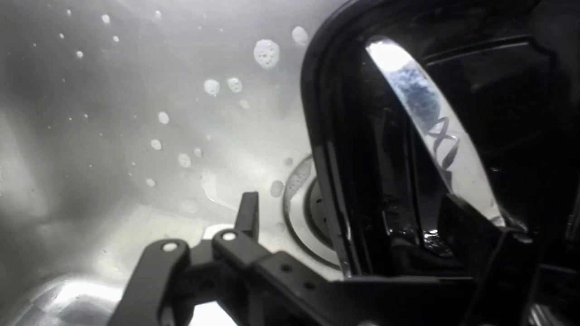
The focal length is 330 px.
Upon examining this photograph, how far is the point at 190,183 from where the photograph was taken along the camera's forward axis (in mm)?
234

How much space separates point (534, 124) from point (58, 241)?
13.89 inches

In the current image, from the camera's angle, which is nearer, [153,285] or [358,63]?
[153,285]

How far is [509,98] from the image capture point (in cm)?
16.6

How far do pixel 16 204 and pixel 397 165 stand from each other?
10.97 inches

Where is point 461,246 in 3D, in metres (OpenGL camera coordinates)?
(0.073, -0.034, -0.141)

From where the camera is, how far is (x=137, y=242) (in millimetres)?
277

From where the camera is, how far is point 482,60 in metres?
0.160

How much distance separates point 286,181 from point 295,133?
3.6 cm

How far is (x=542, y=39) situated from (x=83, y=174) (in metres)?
0.291

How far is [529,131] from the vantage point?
0.565 ft

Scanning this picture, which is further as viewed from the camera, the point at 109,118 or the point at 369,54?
the point at 109,118

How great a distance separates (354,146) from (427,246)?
102mm

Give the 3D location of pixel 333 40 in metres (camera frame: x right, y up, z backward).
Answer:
(0.019, 0.053, -0.141)

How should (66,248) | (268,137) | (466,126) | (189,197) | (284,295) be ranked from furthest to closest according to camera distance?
(66,248) → (189,197) → (268,137) → (466,126) → (284,295)

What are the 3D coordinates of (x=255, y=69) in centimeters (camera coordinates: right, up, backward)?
(-1.9, 5.3, -18.3)

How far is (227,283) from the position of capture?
11.6 centimetres

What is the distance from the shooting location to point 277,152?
209 mm

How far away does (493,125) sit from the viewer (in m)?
0.175

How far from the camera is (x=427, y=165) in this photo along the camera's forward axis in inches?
7.50

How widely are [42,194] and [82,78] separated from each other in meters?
0.116

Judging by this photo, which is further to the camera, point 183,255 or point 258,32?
point 258,32

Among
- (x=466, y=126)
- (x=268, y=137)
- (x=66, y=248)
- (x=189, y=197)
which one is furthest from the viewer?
(x=66, y=248)
